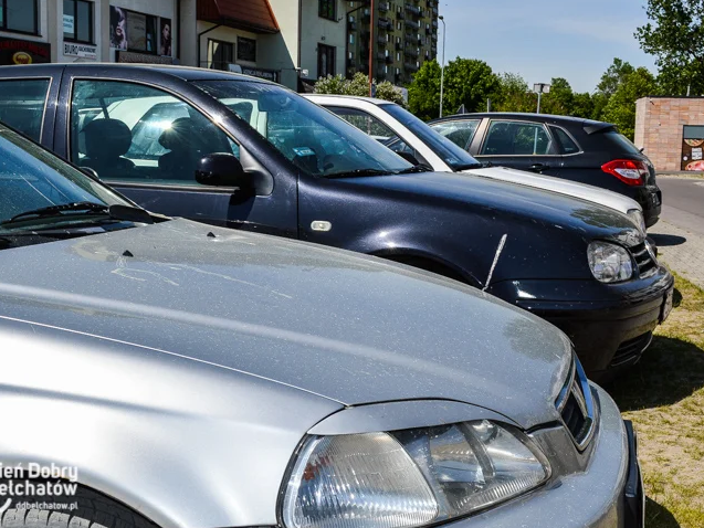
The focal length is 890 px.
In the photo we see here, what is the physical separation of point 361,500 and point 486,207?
2.86 metres

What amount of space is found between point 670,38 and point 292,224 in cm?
7432

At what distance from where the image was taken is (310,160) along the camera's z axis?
4588 mm

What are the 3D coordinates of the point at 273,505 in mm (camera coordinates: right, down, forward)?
(-137, 422, 1552)

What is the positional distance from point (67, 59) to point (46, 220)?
30599 mm

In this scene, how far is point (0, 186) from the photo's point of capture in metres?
2.62

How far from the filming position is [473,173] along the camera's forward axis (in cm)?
678

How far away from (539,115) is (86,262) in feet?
30.2

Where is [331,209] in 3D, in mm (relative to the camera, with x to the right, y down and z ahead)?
(-102, -267, 4323)

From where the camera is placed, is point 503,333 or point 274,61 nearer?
point 503,333

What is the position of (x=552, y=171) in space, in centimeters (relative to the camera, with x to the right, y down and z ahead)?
(233, -107, 1030)

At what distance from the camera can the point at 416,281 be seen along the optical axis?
9.04 feet

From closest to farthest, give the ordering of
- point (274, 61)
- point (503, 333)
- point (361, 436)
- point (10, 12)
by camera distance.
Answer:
point (361, 436) → point (503, 333) → point (10, 12) → point (274, 61)

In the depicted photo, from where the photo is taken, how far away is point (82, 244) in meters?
2.36

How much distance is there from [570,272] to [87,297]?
2829mm

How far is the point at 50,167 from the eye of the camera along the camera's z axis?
3.00 meters

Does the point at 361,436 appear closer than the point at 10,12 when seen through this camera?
Yes

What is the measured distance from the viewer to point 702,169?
6695cm

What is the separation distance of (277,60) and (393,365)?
44.9 meters

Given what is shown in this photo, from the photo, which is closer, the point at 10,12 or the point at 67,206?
the point at 67,206

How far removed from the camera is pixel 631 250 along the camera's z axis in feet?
15.4

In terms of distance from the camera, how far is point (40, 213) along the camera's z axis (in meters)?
2.56

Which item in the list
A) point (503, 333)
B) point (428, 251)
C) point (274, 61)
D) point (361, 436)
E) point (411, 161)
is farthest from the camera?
point (274, 61)
